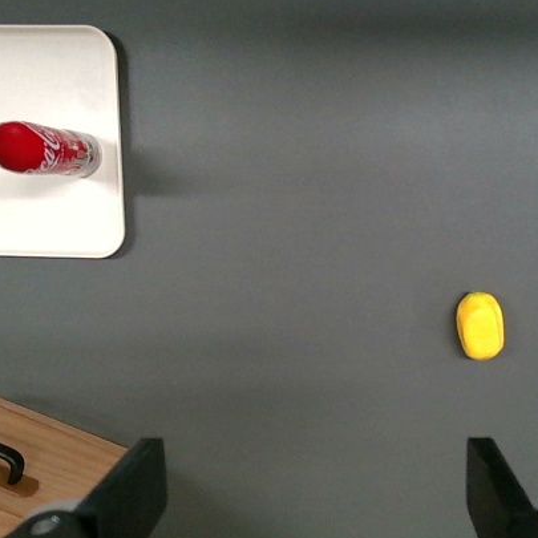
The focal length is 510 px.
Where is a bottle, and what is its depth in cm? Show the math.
Position in the image: (24, 148)
Edge pixels: (18, 171), (23, 122)
Span in pixels = sqrt((23 - 18)^2 + (171 - 122)^2) = 49 px
Physical span ≈ 4.7 cm
Distance from the camera = focal length * physical span / span in pixels = 510 * 4.7 / 49 = 48.9 cm
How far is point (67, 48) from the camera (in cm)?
58.6
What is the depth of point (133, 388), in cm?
65.2
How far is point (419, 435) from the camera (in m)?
0.646
